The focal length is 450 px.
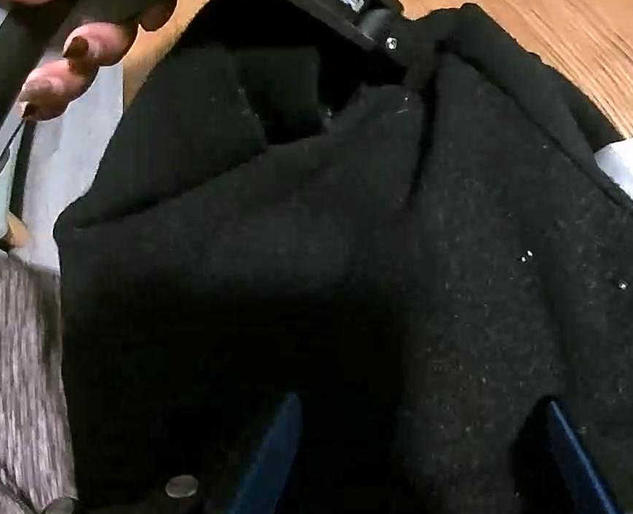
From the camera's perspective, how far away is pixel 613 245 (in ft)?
0.403

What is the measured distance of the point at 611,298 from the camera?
0.118m

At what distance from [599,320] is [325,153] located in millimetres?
106

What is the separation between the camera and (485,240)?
0.131 metres

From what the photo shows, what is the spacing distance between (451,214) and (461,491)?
0.272ft

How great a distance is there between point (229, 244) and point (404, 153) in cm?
6.6

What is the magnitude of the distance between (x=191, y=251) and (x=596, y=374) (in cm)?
13.3

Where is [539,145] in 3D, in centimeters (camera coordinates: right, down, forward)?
(7.7, -4.1, 14.2)

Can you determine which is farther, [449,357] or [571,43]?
[571,43]

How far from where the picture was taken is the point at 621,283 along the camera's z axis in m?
0.118

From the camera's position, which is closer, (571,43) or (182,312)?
(182,312)

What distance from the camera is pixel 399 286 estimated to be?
0.129 meters

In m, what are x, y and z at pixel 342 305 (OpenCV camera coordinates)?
(0.007, 0.014, 0.131)

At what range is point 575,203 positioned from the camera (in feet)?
0.429

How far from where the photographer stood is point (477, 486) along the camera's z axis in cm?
10.4

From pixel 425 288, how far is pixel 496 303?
2.2cm

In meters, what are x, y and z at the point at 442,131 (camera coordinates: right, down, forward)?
(0.043, -0.044, 0.148)

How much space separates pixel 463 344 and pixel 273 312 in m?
0.056

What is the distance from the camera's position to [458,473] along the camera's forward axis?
0.106 m

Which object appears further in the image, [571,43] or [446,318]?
[571,43]

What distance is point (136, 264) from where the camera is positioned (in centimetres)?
14.3
